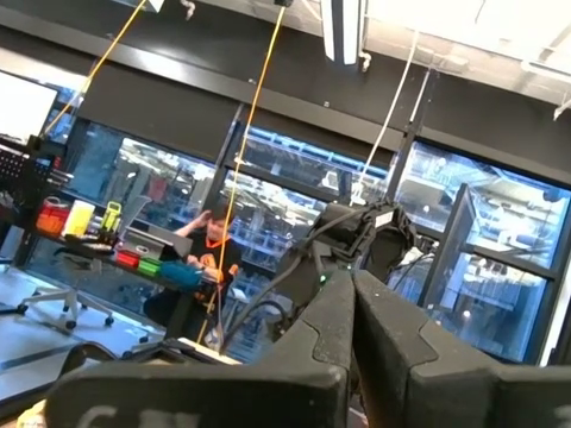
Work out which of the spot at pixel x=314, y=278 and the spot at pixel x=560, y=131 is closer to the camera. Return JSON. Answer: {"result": "spot at pixel x=314, y=278"}
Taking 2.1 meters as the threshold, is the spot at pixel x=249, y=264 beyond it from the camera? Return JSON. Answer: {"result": true}
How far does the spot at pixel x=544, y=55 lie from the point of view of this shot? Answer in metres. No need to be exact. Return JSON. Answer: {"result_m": 2.7}
